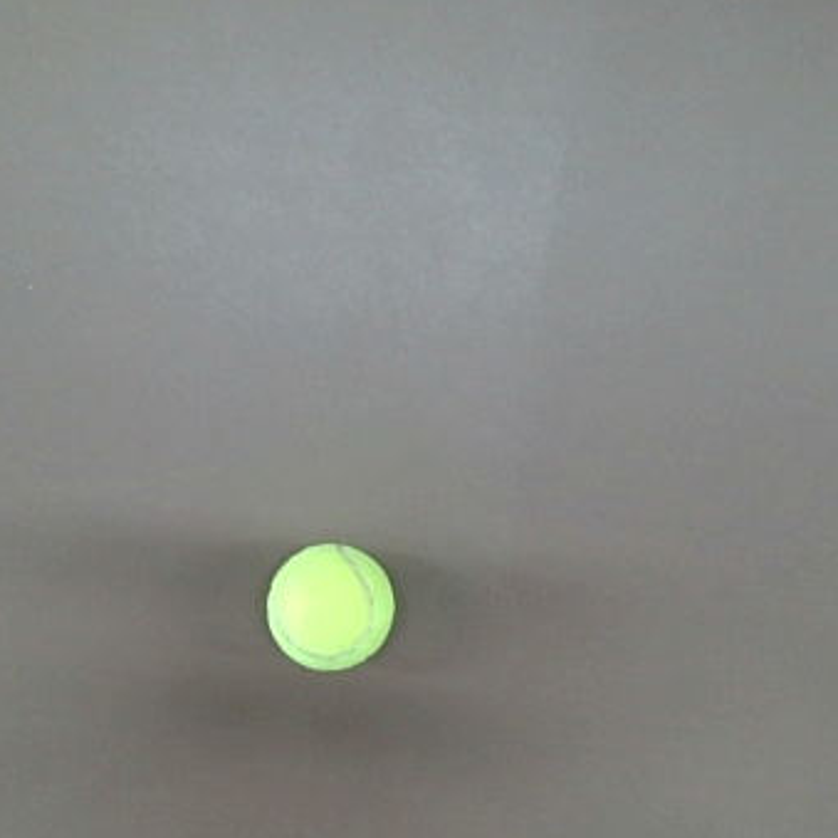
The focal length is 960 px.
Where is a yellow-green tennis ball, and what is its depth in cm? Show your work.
Pixel: (332, 594)
Opposite edges: (268, 608), (394, 608)
Span in the image = 394 - 268 = 126 px
True span ≈ 6.5 cm
Depth = focal length * true span / span in the image = 960 * 6.5 / 126 = 49.5 cm
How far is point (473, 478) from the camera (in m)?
0.523
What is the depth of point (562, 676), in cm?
54.0
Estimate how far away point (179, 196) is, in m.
0.502
